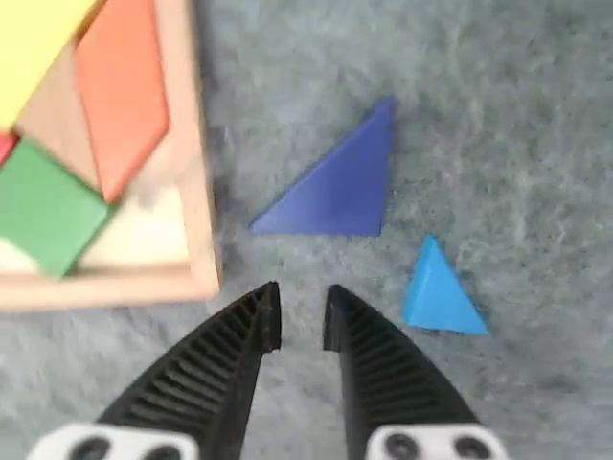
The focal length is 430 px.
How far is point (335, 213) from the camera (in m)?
0.155
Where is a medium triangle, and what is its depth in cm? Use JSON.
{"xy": [338, 189], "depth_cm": 15.2}
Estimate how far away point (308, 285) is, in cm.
17.1
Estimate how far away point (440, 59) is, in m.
0.147
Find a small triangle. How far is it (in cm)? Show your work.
Position in the image: (437, 292)
Endpoints: (403, 315), (459, 283)
Size in the image = sqrt((459 - 403)^2 + (315 - 283)^2) = 64 px
True size ≈ 2.4 cm
Distance = focal length * true size / size in the image = 430 * 2.4 / 64 = 16.1 cm
